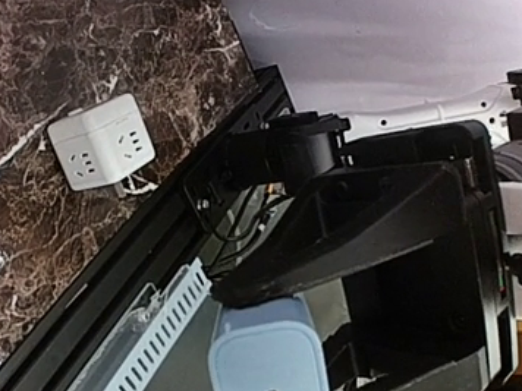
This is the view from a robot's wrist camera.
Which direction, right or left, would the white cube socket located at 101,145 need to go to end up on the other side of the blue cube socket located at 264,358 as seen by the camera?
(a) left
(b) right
b
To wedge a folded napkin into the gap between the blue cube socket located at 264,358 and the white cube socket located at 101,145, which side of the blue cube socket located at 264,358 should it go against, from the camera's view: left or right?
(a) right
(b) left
b
